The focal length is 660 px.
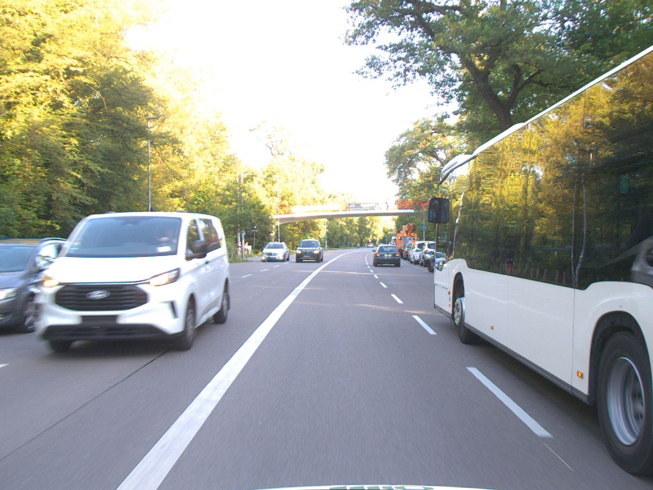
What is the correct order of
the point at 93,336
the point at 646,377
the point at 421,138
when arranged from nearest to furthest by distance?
the point at 646,377 < the point at 93,336 < the point at 421,138

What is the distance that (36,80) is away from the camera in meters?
27.0

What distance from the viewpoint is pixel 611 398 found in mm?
4808

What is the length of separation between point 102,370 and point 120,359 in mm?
667

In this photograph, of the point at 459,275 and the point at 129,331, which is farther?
the point at 459,275

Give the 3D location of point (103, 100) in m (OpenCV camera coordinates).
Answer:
(-10.75, -6.62, 32.06)

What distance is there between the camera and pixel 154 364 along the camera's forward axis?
8.28 meters

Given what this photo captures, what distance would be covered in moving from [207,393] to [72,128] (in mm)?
26186

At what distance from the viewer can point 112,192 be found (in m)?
37.8

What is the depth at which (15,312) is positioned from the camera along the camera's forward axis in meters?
11.7

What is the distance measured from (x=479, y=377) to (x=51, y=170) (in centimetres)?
2735

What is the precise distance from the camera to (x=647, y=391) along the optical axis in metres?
4.37

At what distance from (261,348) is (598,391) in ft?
17.9

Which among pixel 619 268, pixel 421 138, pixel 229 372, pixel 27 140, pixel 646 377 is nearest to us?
pixel 646 377

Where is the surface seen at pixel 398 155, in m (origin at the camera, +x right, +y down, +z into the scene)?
(8.00, -9.40, 72.52)

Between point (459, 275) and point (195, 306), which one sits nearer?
point (195, 306)

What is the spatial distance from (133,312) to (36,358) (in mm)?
1349

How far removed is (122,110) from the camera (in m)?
36.1

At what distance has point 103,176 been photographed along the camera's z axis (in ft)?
115

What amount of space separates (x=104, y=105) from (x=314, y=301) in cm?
2087

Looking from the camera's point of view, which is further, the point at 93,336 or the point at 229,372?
the point at 93,336

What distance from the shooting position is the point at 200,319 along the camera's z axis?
397 inches

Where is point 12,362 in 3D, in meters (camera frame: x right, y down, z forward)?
(-4.08, 1.45, 8.70)
